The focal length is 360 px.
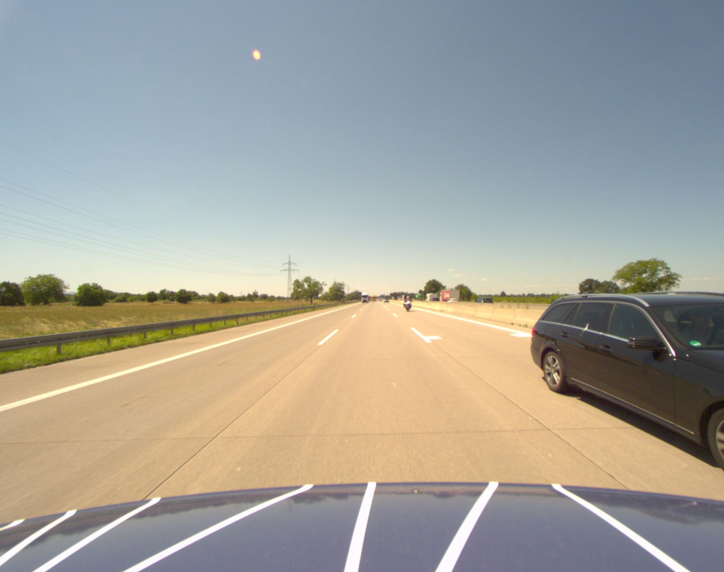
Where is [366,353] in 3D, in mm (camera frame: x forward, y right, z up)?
(10790, 158, -2049)

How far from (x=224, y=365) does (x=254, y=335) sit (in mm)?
8108

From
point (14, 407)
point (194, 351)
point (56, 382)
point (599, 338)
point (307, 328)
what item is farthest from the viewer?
point (307, 328)

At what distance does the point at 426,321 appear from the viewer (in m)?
23.2

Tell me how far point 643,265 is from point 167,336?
9443cm

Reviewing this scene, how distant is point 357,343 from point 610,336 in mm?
8584

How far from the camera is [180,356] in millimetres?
11324

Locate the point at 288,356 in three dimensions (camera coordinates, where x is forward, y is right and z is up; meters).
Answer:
(10.58, -2.14, -2.10)

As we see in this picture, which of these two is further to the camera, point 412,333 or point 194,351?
point 412,333

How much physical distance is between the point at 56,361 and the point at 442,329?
47.4ft

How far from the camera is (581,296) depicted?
5548 cm

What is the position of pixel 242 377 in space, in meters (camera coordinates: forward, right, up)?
(7.92, -2.62, -2.03)

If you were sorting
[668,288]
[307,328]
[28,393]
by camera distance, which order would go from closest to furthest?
[28,393]
[307,328]
[668,288]

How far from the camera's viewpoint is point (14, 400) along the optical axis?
663cm

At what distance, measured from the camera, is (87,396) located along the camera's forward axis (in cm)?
674

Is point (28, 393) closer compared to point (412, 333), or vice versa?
point (28, 393)

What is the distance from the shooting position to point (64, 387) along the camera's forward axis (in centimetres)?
759

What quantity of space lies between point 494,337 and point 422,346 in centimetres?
377

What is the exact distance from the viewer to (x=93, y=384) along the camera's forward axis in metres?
7.80

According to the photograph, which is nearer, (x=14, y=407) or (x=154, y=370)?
(x=14, y=407)

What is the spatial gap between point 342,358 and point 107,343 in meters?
11.5

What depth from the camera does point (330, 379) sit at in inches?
289

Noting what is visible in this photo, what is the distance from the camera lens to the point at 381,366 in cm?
856
